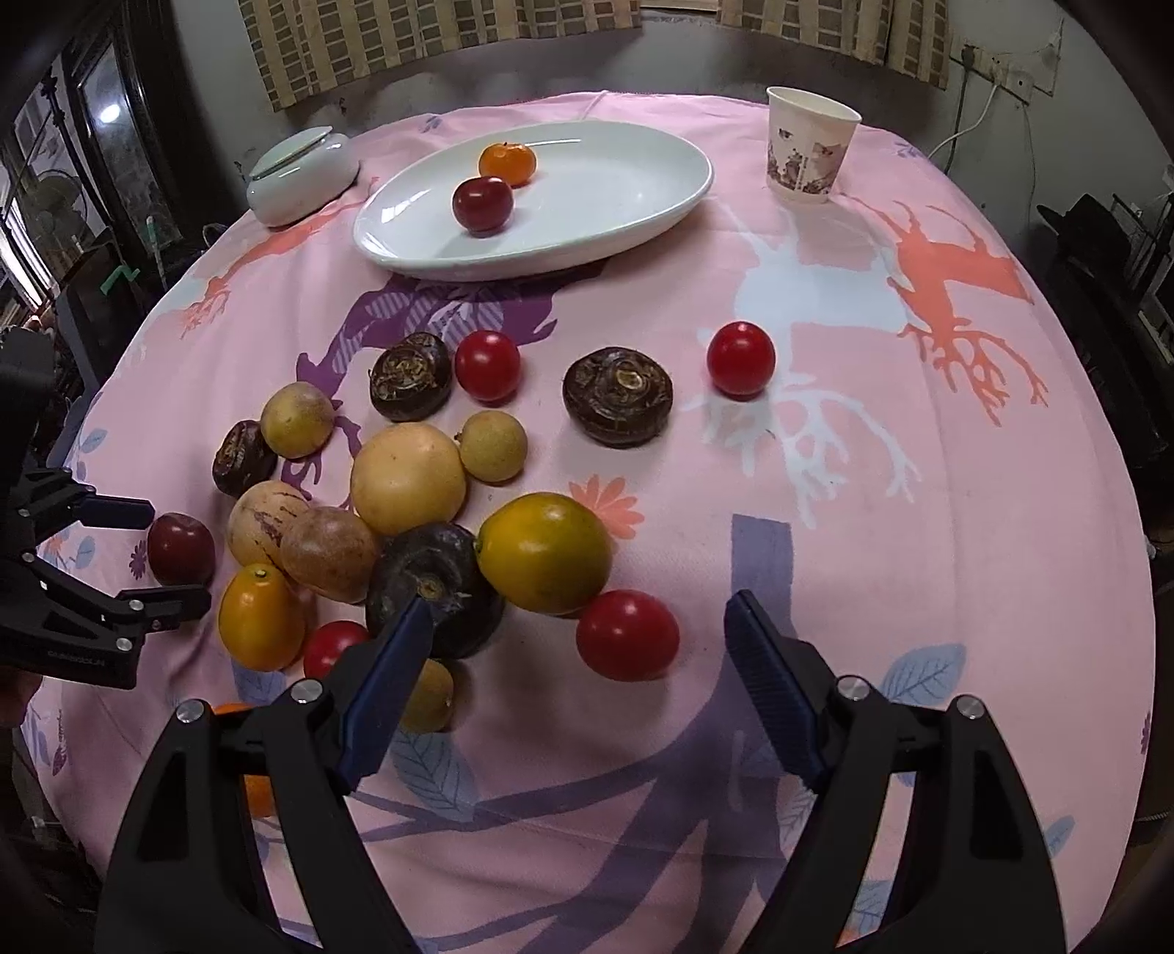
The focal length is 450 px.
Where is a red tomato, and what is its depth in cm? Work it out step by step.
Pixel: (625, 634)
Opposite edges: (576, 635), (679, 635)
Apparent span = 679 - 576 = 103 px
Real span ≈ 3.1 cm
Depth = focal length * real span / apparent span = 450 * 3.1 / 103 = 13.5 cm
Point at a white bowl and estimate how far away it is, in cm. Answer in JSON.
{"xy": [312, 166], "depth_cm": 32.6}
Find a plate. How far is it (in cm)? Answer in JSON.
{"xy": [609, 187], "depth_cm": 28.6}
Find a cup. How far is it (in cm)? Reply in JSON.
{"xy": [813, 127], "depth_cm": 20.6}
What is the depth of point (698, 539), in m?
0.16
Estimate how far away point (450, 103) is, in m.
0.76
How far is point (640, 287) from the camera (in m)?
0.23
